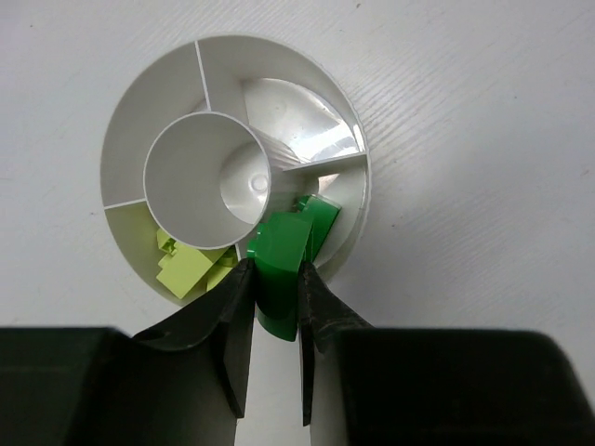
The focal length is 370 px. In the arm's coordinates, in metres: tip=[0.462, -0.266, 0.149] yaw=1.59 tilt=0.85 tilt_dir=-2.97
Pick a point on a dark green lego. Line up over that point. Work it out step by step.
Dark green lego: pixel (278, 243)
Where the gripper would land: (277, 267)
Error right in the picture ≈ 0.002 m
Error up in the picture ≈ 0.011 m
Picture right, in the arm's axes = (cos(yaw), sin(yaw)) = (cos(1.59), sin(1.59)) = (-0.019, 1.000)
Picture up, in the arm's axes = (-sin(yaw), cos(yaw)) = (-1.000, -0.019)
Move = error right × picture right + error up × picture up = 0.002 × (-0.019, 1.000) + 0.011 × (-1.000, -0.019) = (-0.011, 0.002) m
New position = tip + move = (0.462, -0.266) + (-0.011, 0.002) = (0.451, -0.264) m
Distance to move = √((-0.011)² + 0.002²) = 0.011 m
Lined up before the move (within 0.02 m)? 0.011 < 0.02, so yes
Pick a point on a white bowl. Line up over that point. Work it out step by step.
White bowl: pixel (139, 120)
Where the gripper would land: (277, 267)
Error right in the picture ≈ -0.093 m
Error up in the picture ≈ 0.075 m
Picture right, in the arm's axes = (cos(yaw), sin(yaw)) = (cos(1.59), sin(1.59)) = (-0.019, 1.000)
Picture up, in the arm's axes = (-sin(yaw), cos(yaw)) = (-1.000, -0.019)
Move = error right × picture right + error up × picture up = -0.093 × (-0.019, 1.000) + 0.075 × (-1.000, -0.019) = (-0.073, -0.094) m
New position = tip + move = (0.462, -0.266) + (-0.073, -0.094) = (0.389, -0.360) m
Distance to move = √((-0.073)² + (-0.094)²) = 0.119 m
Lined up before the move (within 0.02 m)? 0.119 ≥ 0.02, so no
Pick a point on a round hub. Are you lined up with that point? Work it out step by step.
Round hub: pixel (200, 177)
Where the gripper would land: (277, 267)
Error right in the picture ≈ -0.060 m
Error up in the picture ≈ 0.042 m
Picture right, in the arm's axes = (cos(yaw), sin(yaw)) = (cos(1.59), sin(1.59)) = (-0.019, 1.000)
Picture up, in the arm's axes = (-sin(yaw), cos(yaw)) = (-1.000, -0.019)
Move = error right × picture right + error up × picture up = -0.060 × (-0.019, 1.000) + 0.042 × (-1.000, -0.019) = (-0.041, -0.061) m
New position = tip + move = (0.462, -0.266) + (-0.041, -0.061) = (0.421, -0.327) m
Distance to move = √((-0.041)² + (-0.061)²) = 0.073 m
Lined up (within 0.02 m)? 0.073 ≥ 0.02, so no
